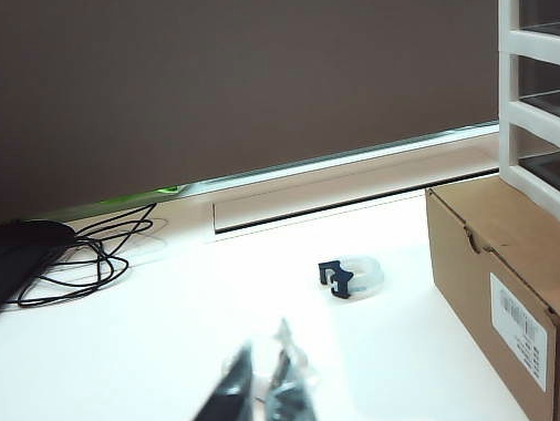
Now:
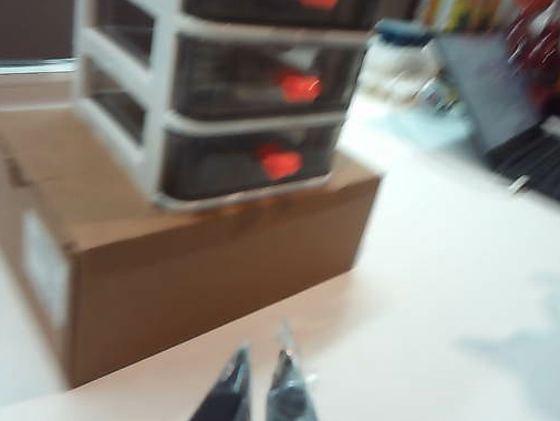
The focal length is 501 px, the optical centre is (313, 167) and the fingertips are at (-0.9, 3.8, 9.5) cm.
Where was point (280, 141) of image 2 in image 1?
out of view
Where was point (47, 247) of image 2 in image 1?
[520, 310]
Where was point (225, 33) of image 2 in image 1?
out of view
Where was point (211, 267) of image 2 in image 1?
out of view
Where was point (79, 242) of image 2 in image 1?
[558, 306]
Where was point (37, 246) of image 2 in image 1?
[505, 308]
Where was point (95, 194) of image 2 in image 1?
[555, 258]
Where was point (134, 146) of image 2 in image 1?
out of view
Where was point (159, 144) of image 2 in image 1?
out of view
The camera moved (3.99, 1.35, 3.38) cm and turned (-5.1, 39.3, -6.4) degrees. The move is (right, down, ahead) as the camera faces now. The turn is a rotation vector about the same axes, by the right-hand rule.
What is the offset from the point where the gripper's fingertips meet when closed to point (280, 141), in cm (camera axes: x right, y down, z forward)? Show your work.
Match in image 1: out of view, so can't triangulate
Depth: about 32.4 cm
Right of the camera = (x - centre x) * depth / focal length = (280 - 313) * 32.4 / 501 = -2.1 cm
Down from the camera = (y - centre y) * depth / focal length = (141 - 167) * 32.4 / 501 = -1.7 cm
From the fingertips = (right, down, depth) - fingertips = (-2.1, -1.7, 32.4) - (-0.9, 3.8, 9.5) = (-1.2, -5.5, 22.9) cm
Between the fingers? no
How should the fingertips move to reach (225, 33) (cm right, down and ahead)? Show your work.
Match in image 1: out of view, so can't triangulate
Depth: about 25.4 cm
Right of the camera = (x - centre x) * depth / focal length = (225 - 313) * 25.4 / 501 = -4.5 cm
Down from the camera = (y - centre y) * depth / focal length = (33 - 167) * 25.4 / 501 = -6.8 cm
From the fingertips = (right, down, depth) - fingertips = (-4.5, -6.8, 25.4) - (-0.9, 3.8, 9.5) = (-3.6, -10.6, 15.9) cm
Between the fingers? no
